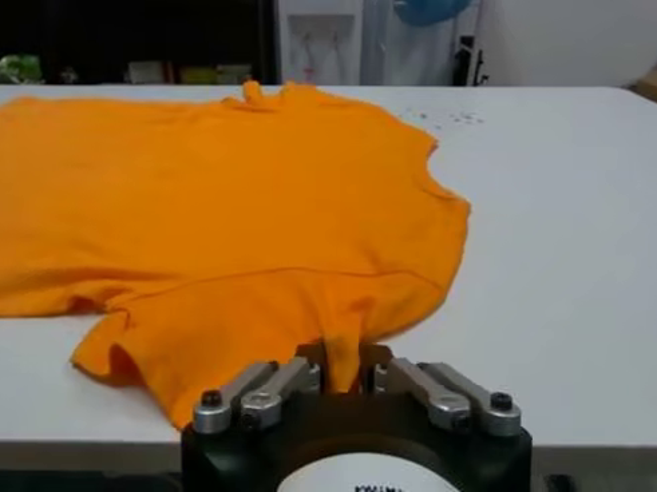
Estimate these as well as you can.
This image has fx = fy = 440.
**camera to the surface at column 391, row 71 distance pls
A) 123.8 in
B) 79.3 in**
B)

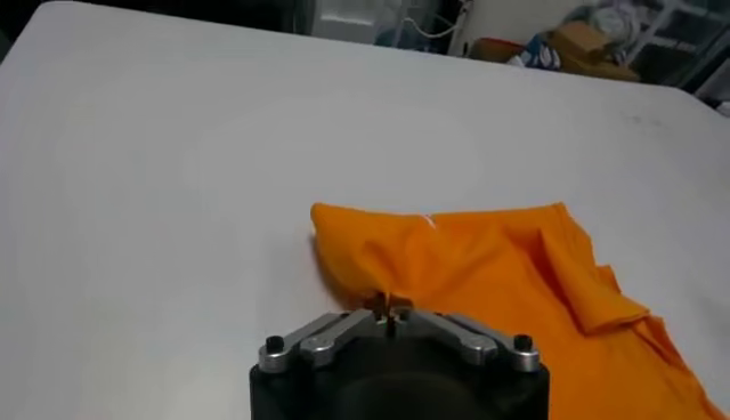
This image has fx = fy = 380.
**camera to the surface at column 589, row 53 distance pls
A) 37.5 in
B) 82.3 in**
B)

